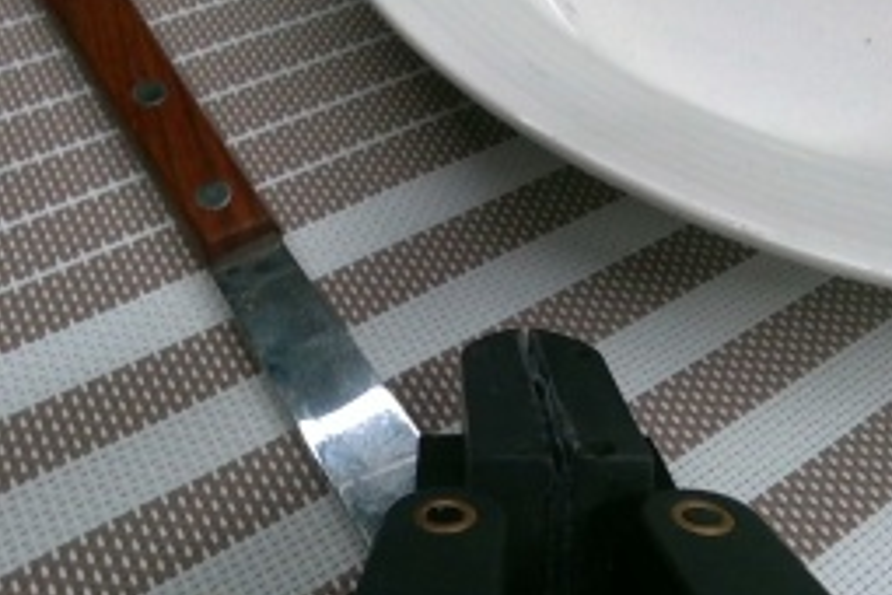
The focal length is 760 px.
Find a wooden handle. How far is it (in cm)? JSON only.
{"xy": [204, 173], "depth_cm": 12.7}
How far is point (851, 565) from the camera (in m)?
0.109
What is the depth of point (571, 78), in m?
0.110
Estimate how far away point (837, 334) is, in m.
0.129
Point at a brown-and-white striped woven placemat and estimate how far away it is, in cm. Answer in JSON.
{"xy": [19, 488], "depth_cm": 10.6}
